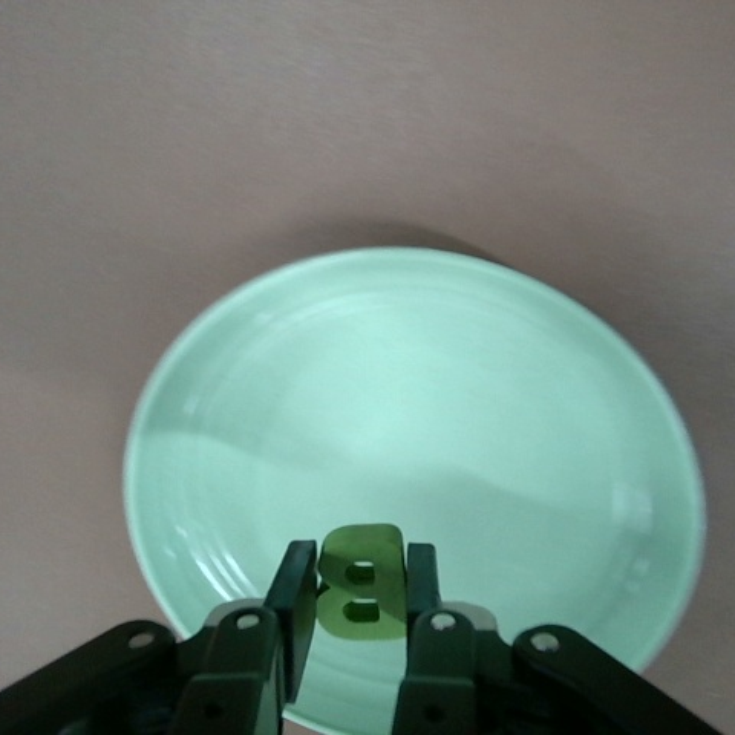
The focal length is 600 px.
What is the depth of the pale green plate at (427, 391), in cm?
19.6
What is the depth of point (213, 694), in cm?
8.9
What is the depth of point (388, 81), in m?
0.185
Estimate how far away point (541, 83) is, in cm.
18.1
